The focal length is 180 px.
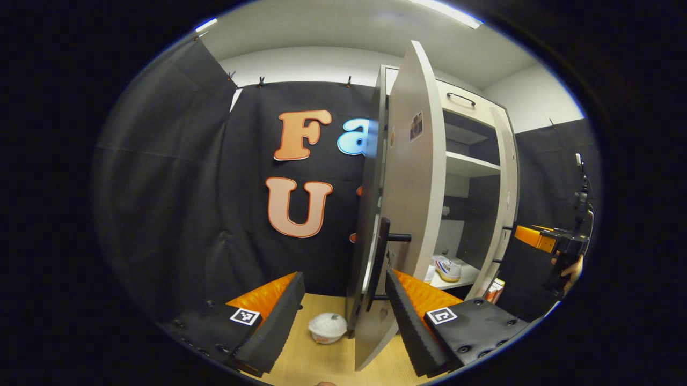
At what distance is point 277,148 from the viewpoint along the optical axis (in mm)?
791

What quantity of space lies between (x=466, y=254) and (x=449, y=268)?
0.262 meters

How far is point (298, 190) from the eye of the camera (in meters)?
0.785

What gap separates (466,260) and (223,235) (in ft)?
3.845

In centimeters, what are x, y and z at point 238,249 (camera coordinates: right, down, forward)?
(-52.6, 31.6, 71.6)

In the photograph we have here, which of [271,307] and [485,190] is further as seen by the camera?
[485,190]

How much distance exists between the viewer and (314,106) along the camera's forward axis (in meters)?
0.808

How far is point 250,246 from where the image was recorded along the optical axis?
0.764 meters

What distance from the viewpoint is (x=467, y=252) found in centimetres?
60.2

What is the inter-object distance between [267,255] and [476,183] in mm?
1117

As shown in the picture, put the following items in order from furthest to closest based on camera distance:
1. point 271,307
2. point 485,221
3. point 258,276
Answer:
point 258,276 > point 485,221 > point 271,307

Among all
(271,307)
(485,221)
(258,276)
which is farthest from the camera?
(258,276)

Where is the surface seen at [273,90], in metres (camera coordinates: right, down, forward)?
(-0.414, -0.705, 0.796)

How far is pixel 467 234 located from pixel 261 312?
2.849ft

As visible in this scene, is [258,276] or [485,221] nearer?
[485,221]

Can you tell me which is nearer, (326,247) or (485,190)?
(485,190)

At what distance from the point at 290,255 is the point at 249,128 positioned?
79.2 cm

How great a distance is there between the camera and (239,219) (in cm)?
75.6

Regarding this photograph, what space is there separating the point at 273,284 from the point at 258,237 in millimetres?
785

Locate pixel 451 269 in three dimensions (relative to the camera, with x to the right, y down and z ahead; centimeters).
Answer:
(37.2, 29.3, 45.0)

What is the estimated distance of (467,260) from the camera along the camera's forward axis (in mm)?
583

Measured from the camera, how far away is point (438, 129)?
157 millimetres

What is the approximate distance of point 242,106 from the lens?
2.499 ft
